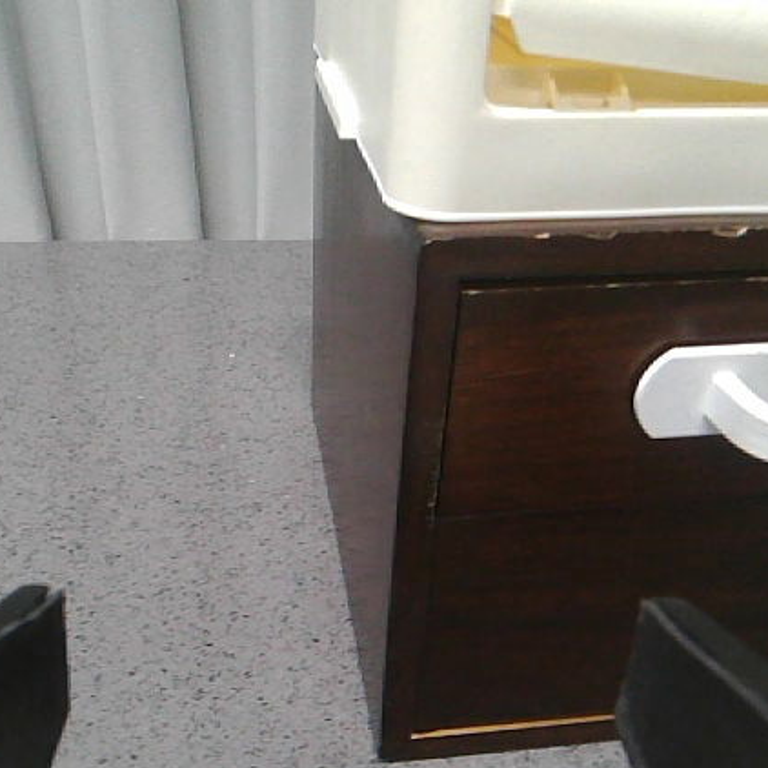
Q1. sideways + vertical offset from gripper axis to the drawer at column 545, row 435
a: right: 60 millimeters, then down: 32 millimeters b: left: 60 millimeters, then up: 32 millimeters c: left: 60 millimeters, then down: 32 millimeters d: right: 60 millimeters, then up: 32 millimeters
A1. a

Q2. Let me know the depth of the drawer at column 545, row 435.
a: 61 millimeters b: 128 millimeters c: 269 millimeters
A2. c

